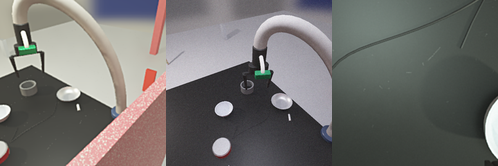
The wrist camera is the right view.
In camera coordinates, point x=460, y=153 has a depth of 37.3 cm.
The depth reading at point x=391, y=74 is 33.7 cm.
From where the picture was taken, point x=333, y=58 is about 32.0 cm away.
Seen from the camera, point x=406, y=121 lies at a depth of 35.2 cm.
